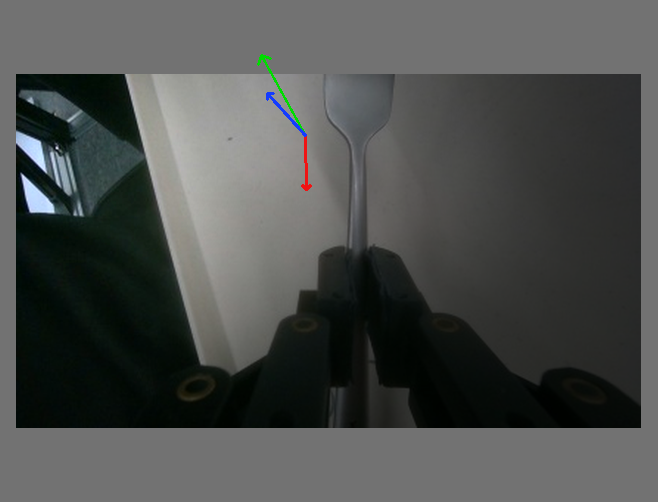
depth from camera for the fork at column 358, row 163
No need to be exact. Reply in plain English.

From the lens, the fork at column 358, row 163 is about 10 centimetres away.

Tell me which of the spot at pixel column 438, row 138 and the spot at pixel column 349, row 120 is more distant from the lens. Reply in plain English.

Of the spot at pixel column 438, row 138 and the spot at pixel column 349, row 120, the one sitting further away is the spot at pixel column 438, row 138.

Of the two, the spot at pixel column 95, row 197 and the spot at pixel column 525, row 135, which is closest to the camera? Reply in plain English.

Comparing the spot at pixel column 95, row 197 with the spot at pixel column 525, row 135, the nearer to the camera is the spot at pixel column 525, row 135.

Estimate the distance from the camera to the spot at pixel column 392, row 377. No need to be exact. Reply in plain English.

The photo places the spot at pixel column 392, row 377 at a depth of 8 centimetres.

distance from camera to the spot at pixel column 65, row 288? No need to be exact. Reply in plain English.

Judging by eye, the spot at pixel column 65, row 288 is 18 centimetres from the camera.

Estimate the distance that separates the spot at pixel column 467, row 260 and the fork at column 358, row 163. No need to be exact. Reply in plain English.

In the real scene, the spot at pixel column 467, row 260 and the fork at column 358, row 163 are separated by 6 centimetres, point to point.

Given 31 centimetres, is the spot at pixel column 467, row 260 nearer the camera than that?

Yes

